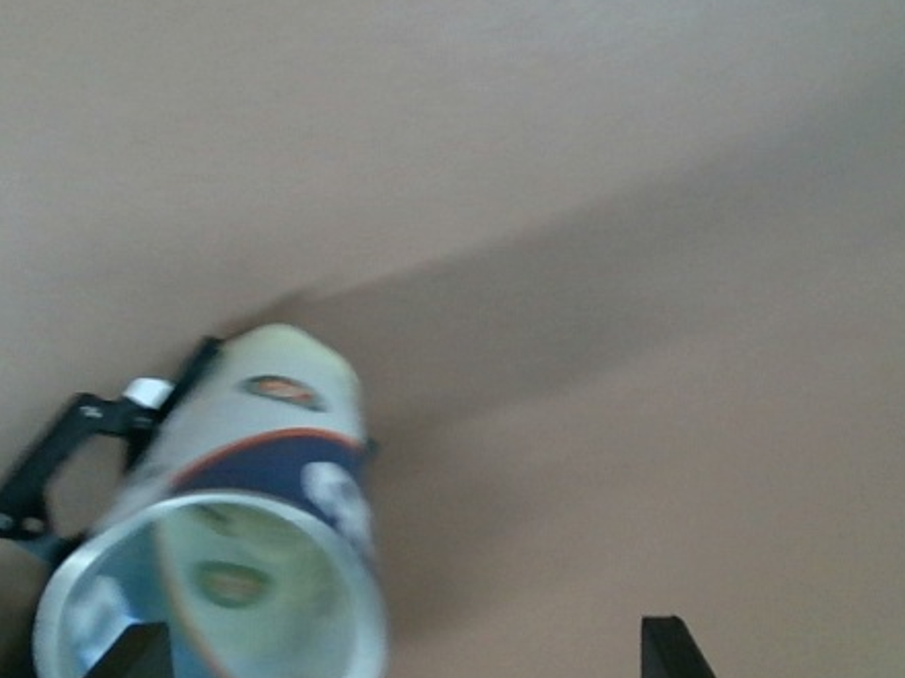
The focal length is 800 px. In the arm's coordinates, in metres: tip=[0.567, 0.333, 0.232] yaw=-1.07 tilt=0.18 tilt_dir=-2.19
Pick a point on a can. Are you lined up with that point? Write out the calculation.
Can: pixel (266, 502)
Where the gripper would land: (396, 341)
Gap right in the image ~ -0.033 m
Gap up in the image ~ 0.012 m (measured in the arm's xy plane; from this camera angle, the point appears below the landing spot)
Image right, in the arm's axes = (cos(yaw), sin(yaw)) = (cos(-1.07), sin(-1.07)) = (0.480, -0.877)
Image up, in the arm's axes = (-sin(yaw), cos(yaw)) = (0.877, 0.480)
Move = gap right * image right + gap up * image up = -0.033 * (0.480, -0.877) + 0.012 * (0.877, 0.480) = (-0.005, 0.035) m
Goal = tip + move = (0.567, 0.333) + (-0.005, 0.035) = (0.562, 0.368) m
Distance to move = sqrt((-0.005)**2 + 0.035**2) = 0.035 m
Lined up (within 0.02 m)? 0.035 >= 0.02, so no
